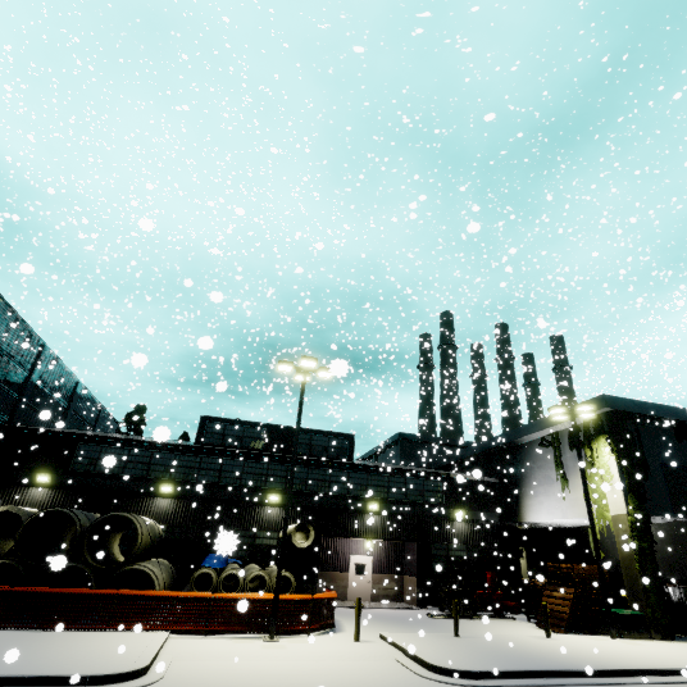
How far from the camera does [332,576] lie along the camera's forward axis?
82.8 ft

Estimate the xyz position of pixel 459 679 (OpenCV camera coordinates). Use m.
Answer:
(3.11, 8.95, 10.73)

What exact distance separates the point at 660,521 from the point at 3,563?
29347 millimetres

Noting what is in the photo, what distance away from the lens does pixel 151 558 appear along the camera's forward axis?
21.9 metres

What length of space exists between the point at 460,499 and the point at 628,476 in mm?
10469

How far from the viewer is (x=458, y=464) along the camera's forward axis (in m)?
36.0

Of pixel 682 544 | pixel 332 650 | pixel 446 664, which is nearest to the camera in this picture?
pixel 446 664

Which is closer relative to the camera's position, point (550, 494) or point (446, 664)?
point (446, 664)

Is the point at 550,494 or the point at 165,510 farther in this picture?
the point at 550,494

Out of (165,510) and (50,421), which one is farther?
(50,421)

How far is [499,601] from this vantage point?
925 inches

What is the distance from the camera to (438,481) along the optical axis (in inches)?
1080

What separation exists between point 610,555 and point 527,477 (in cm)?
617

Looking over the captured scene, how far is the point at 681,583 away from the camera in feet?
65.6

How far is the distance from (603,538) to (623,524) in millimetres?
7545

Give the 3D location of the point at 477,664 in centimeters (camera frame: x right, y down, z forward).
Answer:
(386, 920, 1153)

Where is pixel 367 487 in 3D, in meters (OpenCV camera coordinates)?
(1.61, 9.31, 26.14)

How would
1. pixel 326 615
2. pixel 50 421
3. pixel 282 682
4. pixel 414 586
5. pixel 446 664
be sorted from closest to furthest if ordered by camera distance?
pixel 282 682 < pixel 446 664 < pixel 326 615 < pixel 414 586 < pixel 50 421

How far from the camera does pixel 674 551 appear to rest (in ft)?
67.5

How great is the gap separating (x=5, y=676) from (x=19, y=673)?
0.76 feet

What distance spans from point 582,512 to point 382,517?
11364 millimetres

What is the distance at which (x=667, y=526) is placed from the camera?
2117 centimetres

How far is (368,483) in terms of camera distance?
86.2ft
